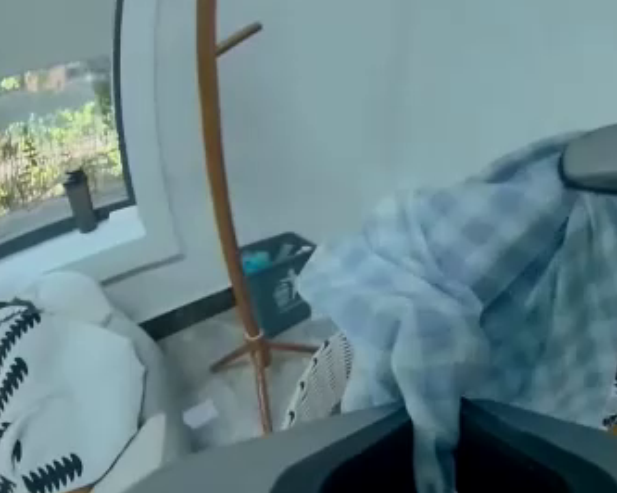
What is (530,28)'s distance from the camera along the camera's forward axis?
1.962 feet

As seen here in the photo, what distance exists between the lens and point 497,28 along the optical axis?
69.5cm

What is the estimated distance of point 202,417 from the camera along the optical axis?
76.1 centimetres

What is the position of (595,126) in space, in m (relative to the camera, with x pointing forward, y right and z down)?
(0.512, 0.817, -0.403)

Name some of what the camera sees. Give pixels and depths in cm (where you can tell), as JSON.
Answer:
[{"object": "fabric", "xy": [477, 288]}, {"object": "wooden coat stand", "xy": [210, 123], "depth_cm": 47.2}]

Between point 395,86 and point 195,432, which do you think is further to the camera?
point 395,86

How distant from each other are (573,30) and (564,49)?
0.072 metres

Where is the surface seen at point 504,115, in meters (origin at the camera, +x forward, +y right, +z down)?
(0.766, 0.641, -0.486)

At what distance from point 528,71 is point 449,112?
34.4 cm

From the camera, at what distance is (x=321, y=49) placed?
0.921 m

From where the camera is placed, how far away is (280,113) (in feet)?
3.165

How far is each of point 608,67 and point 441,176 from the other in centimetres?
74.1

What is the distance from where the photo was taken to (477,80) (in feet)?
2.681

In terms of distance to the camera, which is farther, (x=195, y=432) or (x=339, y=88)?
(x=339, y=88)

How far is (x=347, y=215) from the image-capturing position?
1270mm

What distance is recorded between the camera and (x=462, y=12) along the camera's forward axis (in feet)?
2.564

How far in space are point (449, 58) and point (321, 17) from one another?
1.635 ft

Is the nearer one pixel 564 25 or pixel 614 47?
pixel 614 47
